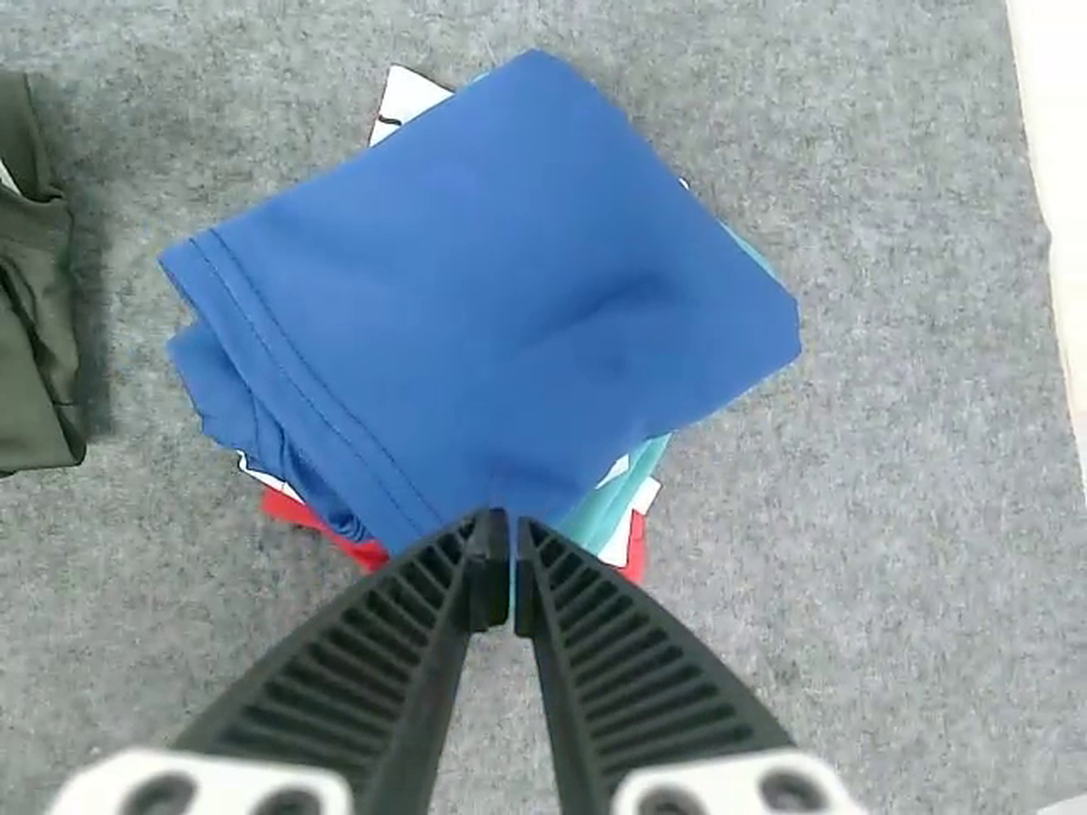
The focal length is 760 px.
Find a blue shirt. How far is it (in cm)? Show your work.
Pixel: (495, 325)
Endpoints: (240, 454), (698, 202)
Apparent size = √((698 - 240)² + (454 - 202)²) = 523 px
True size ≈ 17.2 cm
Depth = focal length × true size / apparent size = 760 × 17.2 / 523 = 25.0 cm
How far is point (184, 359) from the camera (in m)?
0.24
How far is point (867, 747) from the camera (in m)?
0.36
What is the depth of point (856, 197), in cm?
38.3
